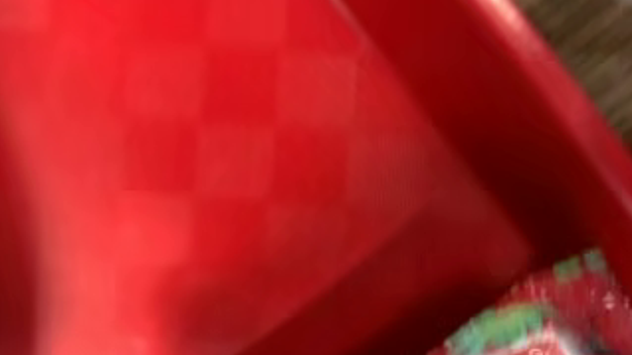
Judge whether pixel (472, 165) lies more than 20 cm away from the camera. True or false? false
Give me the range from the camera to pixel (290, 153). 10.8 cm
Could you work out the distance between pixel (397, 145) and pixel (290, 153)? 1.8 cm
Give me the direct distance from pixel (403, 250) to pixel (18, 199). 6.6 cm
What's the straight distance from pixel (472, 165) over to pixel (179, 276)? 5.3 cm
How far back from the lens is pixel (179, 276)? 10.9 cm
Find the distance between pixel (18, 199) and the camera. 10.4 cm
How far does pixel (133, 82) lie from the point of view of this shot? 10.4 cm
